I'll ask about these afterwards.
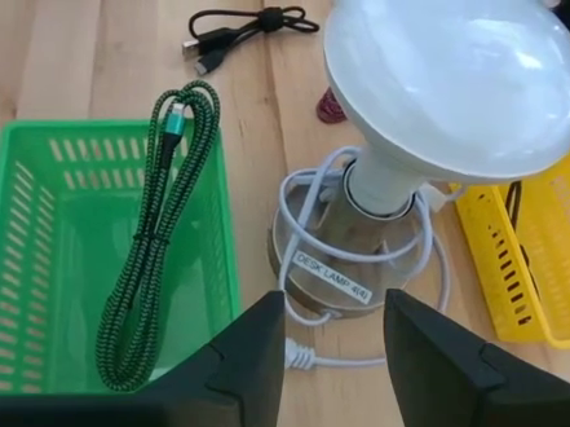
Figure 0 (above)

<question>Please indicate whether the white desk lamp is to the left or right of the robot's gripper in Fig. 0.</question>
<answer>right</answer>
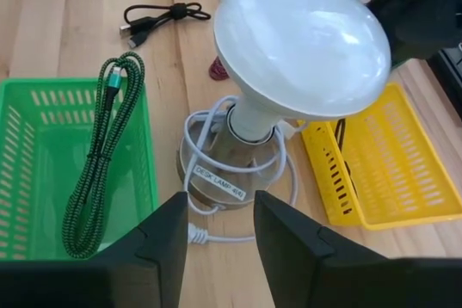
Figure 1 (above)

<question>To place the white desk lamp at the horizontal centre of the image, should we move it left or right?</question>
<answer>left</answer>
